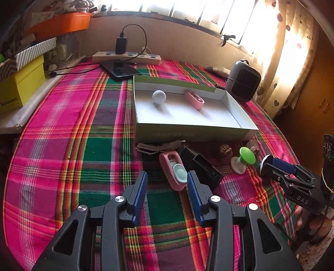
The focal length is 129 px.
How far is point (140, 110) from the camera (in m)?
0.21
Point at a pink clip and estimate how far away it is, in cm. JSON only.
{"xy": [172, 171], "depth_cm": 13.4}
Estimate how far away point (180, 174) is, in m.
0.13
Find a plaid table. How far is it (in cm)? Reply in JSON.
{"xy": [62, 146], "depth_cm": 13.4}
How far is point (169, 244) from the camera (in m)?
0.10
